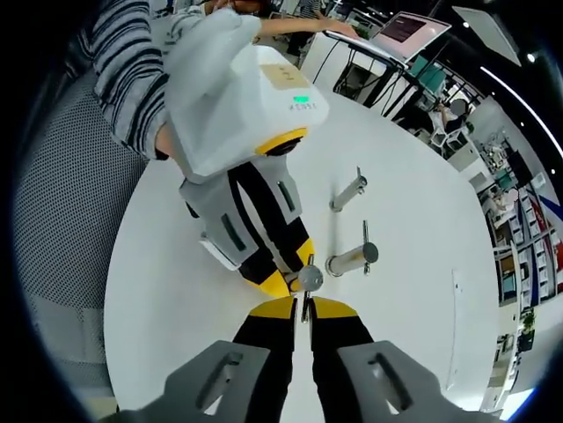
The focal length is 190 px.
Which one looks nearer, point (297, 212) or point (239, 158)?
point (239, 158)

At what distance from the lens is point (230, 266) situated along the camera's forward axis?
0.382 ft

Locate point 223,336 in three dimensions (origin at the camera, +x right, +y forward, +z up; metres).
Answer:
(-0.066, 0.140, -0.114)

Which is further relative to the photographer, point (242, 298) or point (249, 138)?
point (242, 298)

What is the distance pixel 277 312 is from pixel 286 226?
0.07 meters

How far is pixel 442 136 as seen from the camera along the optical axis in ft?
5.28

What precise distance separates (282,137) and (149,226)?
17.7 cm

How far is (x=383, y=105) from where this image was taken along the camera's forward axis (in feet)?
4.96

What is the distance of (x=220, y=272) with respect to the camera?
0.17 m

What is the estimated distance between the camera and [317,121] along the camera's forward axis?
75 millimetres

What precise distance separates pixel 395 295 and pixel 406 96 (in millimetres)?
1991

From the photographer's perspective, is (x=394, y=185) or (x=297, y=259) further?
(x=394, y=185)

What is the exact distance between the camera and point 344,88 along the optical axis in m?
1.88

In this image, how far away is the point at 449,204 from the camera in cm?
38.7

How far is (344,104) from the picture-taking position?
15.47 inches

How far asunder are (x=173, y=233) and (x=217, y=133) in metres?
0.15

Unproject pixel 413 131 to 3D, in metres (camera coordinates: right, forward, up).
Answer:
(1.472, 1.752, 1.023)

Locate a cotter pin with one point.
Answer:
[303, 306]
